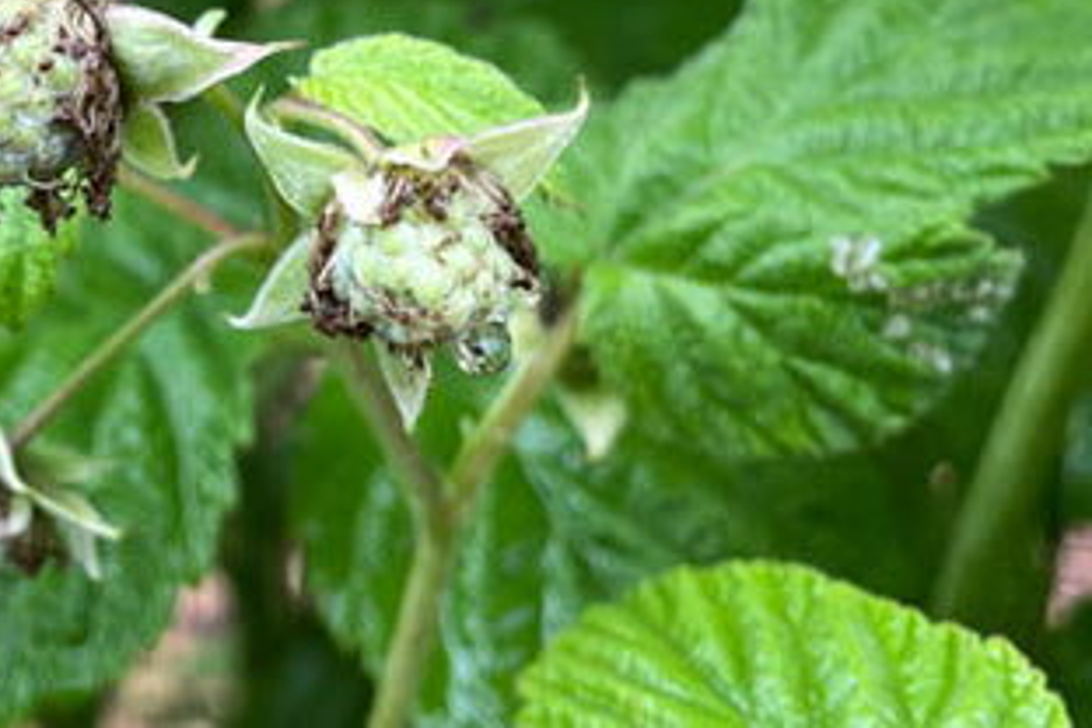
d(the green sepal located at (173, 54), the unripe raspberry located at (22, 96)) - 0.9 centimeters.
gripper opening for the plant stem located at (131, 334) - 0.1 centimeters.
